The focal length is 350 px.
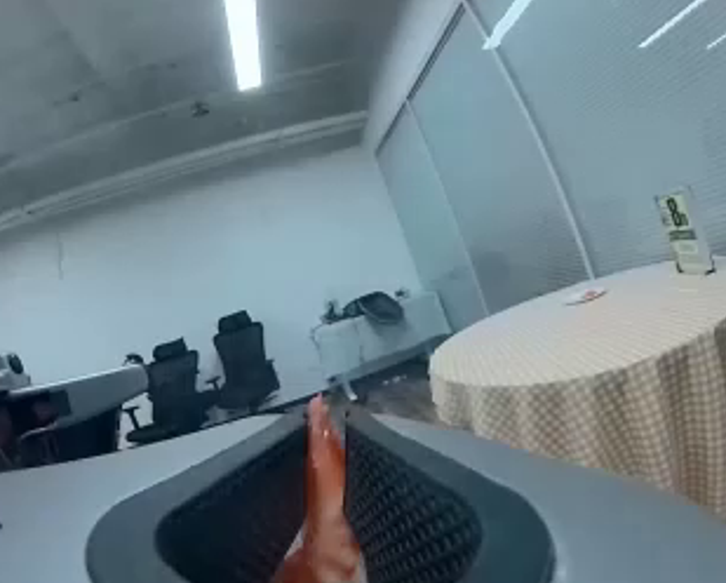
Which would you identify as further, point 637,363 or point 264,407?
point 264,407

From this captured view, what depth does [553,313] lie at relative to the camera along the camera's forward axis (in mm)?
1176

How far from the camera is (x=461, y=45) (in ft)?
6.082

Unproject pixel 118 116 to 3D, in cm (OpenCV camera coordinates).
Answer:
(-273.6, -190.9, 311.4)

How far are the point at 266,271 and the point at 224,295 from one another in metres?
0.506

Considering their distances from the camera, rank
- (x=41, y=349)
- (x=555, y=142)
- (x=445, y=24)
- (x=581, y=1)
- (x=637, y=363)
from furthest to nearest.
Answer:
1. (x=41, y=349)
2. (x=445, y=24)
3. (x=555, y=142)
4. (x=581, y=1)
5. (x=637, y=363)

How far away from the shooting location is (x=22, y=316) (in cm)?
299.7

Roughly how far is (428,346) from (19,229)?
488.5 centimetres

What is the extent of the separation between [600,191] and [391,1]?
2.148m

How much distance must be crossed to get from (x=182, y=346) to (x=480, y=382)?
2.791 meters

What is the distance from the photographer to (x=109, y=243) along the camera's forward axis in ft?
10.789

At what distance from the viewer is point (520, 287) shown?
88.46 inches

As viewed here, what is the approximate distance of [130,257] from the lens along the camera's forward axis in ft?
10.921

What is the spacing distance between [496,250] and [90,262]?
3972 mm

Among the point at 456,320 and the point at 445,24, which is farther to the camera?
the point at 456,320

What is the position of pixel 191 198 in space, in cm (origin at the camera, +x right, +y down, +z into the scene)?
(-188.3, -99.2, 352.2)

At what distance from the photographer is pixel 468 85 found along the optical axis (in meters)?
1.963

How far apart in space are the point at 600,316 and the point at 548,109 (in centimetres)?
113.6

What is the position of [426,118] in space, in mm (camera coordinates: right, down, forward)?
(517, -1328, 2547)

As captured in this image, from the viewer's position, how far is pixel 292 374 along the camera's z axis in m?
3.567

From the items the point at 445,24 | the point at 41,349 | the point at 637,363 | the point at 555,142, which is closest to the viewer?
the point at 637,363

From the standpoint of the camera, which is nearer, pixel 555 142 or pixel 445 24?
pixel 555 142

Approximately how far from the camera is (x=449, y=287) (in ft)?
10.386
